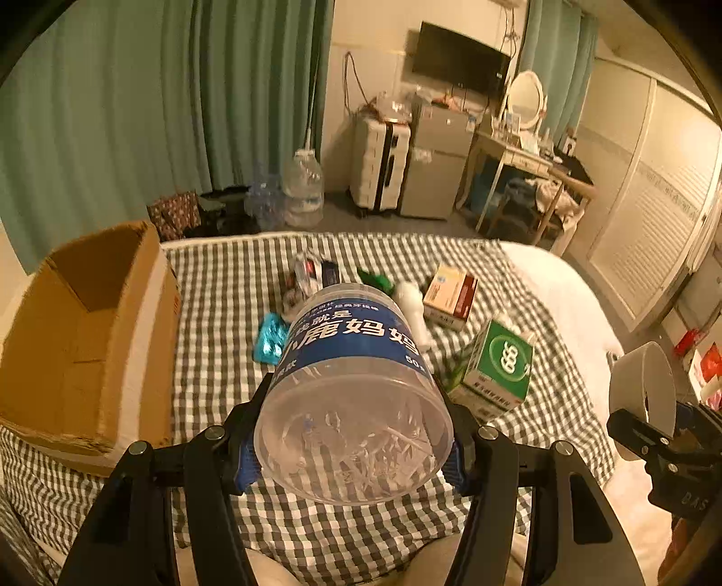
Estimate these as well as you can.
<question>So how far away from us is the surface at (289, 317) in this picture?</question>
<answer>About 0.344 m from the camera.</answer>
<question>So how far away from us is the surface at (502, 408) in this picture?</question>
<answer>About 0.268 m from the camera.</answer>
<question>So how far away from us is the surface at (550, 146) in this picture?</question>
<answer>About 1.502 m from the camera.</answer>
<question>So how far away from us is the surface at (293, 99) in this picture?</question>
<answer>About 1.440 m from the camera.</answer>
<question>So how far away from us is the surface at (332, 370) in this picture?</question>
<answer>About 0.070 m from the camera.</answer>
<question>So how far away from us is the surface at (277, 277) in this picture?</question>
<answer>About 0.417 m from the camera.</answer>
